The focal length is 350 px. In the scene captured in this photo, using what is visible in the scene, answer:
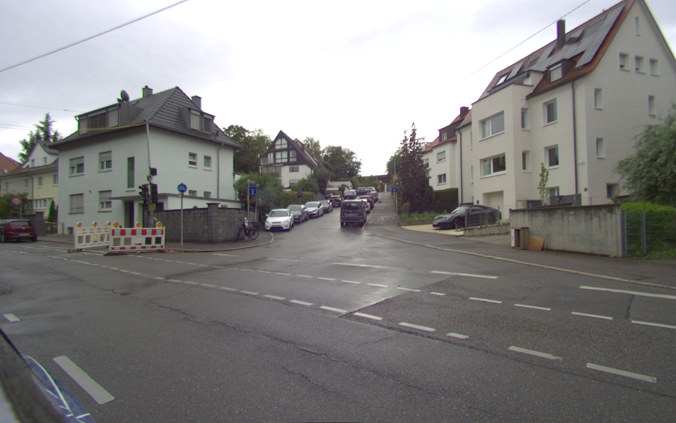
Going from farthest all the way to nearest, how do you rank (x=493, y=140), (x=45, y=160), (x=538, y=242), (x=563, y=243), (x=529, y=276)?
(x=45, y=160) → (x=493, y=140) → (x=538, y=242) → (x=563, y=243) → (x=529, y=276)

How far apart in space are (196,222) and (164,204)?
5499 millimetres

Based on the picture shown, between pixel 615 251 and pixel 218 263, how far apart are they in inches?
473

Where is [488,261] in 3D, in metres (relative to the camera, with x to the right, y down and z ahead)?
(4.38, 1.40, 9.86)

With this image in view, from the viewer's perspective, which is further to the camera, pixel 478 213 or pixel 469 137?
pixel 469 137

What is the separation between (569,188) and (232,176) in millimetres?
25610

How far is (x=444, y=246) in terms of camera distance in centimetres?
1450

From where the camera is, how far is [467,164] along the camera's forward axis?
32.1 meters

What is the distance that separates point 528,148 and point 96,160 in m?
32.6

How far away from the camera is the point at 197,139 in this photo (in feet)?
90.2

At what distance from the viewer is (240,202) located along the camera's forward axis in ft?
91.5

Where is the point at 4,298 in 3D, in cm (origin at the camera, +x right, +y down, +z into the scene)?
(-636, 166, 681)

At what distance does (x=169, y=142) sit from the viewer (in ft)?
84.6

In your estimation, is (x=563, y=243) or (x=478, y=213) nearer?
(x=563, y=243)

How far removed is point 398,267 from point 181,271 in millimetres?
6074

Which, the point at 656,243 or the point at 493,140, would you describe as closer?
the point at 656,243

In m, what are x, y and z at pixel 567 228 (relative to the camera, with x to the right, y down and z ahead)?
(7.83, 0.59, 11.73)

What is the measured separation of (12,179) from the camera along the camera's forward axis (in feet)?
154

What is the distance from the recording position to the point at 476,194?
28751 mm

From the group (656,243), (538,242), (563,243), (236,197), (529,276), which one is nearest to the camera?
(529,276)

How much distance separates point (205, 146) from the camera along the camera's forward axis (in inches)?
1128

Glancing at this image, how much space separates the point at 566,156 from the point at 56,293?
26.3m

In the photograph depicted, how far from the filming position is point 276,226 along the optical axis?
2417 centimetres
